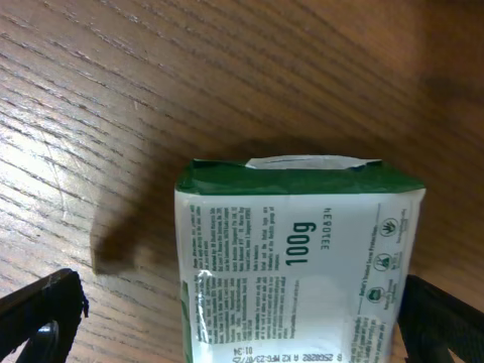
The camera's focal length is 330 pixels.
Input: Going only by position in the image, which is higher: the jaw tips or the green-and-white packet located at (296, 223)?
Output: The green-and-white packet located at (296, 223).
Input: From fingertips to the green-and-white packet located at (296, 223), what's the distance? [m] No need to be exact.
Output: Approximately 0.04 m.
